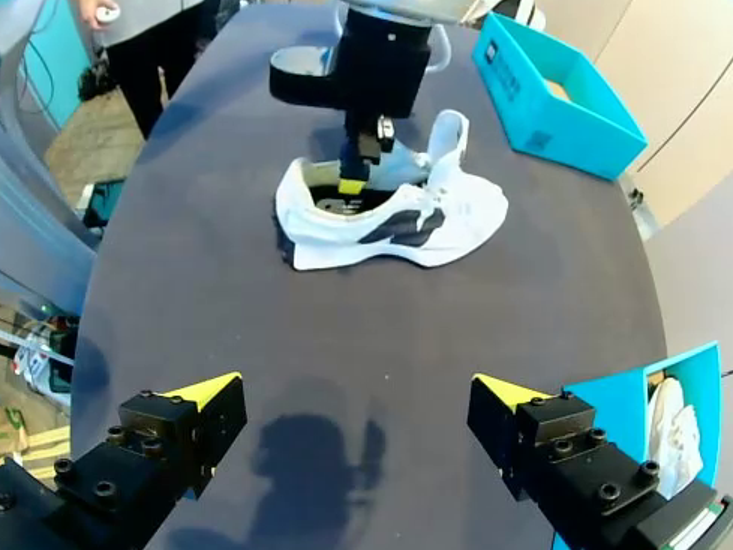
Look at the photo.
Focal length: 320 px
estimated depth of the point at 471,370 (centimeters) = 34.3
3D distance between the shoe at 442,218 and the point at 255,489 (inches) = 14.1
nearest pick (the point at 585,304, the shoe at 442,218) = shoe at 442,218
